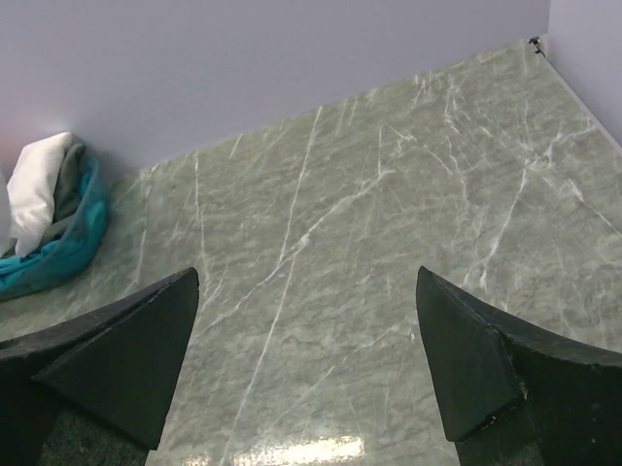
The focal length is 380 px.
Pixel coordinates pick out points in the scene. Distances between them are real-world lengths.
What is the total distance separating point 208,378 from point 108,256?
309mm

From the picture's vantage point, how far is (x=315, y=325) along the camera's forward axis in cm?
41.6

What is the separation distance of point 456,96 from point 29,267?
650 millimetres

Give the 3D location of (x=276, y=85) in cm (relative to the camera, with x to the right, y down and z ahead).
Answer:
(-6.9, -23.7, 61.8)

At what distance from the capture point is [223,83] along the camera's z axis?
0.61 meters

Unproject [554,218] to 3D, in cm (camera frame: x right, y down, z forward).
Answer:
(24.5, -1.3, 39.3)

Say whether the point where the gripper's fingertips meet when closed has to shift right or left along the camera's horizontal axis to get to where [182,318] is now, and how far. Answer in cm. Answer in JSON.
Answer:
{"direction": "left", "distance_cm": 4.2}

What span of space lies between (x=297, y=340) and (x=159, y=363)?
310 mm

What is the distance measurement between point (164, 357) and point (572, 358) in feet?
0.35

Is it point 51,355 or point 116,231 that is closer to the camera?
point 51,355

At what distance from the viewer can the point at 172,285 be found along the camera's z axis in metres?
0.12

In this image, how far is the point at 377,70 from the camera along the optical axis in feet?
1.99

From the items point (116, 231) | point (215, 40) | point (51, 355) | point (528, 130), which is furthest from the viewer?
point (116, 231)

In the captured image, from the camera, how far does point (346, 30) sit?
1.826 ft

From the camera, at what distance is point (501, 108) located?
0.51 meters

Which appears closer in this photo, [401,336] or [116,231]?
[401,336]

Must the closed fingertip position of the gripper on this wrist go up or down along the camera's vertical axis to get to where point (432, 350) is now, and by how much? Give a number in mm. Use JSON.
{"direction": "down", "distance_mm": 21}

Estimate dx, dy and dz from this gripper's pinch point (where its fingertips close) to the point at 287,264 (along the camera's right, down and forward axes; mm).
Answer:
(-34, 23, 327)

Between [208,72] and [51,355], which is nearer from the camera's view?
[51,355]

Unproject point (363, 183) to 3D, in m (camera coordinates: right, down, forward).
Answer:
(0.060, -0.064, 0.511)

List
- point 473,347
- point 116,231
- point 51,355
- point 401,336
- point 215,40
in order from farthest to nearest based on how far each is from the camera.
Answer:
point 116,231 > point 215,40 > point 401,336 > point 473,347 > point 51,355

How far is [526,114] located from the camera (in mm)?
487

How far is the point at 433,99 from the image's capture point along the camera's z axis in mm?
561

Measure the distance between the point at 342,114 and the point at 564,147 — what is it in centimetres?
31.6

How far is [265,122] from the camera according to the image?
671mm

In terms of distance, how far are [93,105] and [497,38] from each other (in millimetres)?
654

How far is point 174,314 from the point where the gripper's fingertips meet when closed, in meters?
0.05
